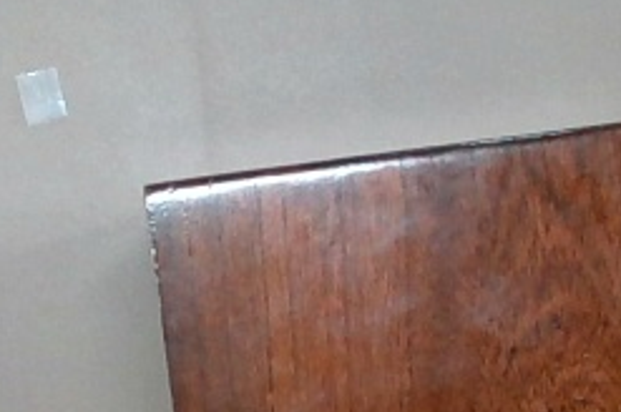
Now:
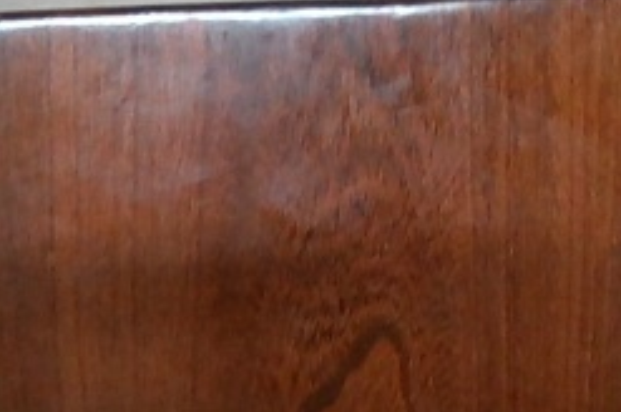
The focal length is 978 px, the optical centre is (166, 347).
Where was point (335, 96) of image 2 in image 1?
[524, 222]
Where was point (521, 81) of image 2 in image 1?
out of view
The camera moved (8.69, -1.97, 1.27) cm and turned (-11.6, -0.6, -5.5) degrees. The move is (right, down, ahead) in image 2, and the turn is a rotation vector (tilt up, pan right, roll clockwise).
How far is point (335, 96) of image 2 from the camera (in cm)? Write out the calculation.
Match in image 1: (524, 222)
Lens distortion: small
Corrected for the turn = (524, 222) rotated by (11.6, 0.6, 5.5) degrees = (573, 50)
Shift in x = 573 - 335 = 238 px
Pixels from centre = 573 - 166 = 407 px
Depth = (focal length * move right - pixels from centre * move ahead) / shift = (978 * 8.69 - 407 * 1.27) / 238 = (8498.82 - 516.89) / 238 = 7981.93 / 238 = 33.5 cm
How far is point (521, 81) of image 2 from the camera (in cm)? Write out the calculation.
Match in image 1: out of view, so can't triangulate
Depth ~ 33.0 cm
